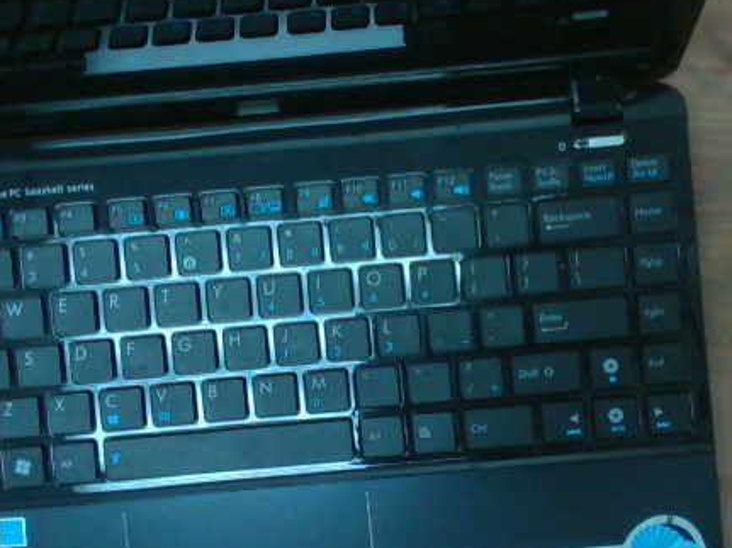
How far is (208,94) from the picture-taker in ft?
1.189

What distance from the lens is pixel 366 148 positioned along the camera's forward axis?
14.18 inches

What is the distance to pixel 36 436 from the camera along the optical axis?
36.4 cm

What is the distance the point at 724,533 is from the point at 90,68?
27.7 cm

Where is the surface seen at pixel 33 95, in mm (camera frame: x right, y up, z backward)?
(-117, 63, -367)

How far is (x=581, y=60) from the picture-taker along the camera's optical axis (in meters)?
0.350

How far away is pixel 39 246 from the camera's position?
36.7 cm

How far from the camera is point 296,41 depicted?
14.18 inches

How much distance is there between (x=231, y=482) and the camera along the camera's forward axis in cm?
36.0

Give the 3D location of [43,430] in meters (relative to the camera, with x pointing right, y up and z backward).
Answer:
(-0.111, -0.054, -0.365)

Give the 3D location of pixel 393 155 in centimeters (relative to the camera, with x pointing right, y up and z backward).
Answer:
(1.0, 4.2, -36.0)

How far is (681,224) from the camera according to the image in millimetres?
354

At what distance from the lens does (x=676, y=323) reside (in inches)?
13.81

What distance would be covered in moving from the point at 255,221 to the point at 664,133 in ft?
0.481

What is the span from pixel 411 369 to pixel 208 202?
0.092 m

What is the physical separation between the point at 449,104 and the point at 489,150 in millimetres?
22

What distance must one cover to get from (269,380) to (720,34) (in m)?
0.206

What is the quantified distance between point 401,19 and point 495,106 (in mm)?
45
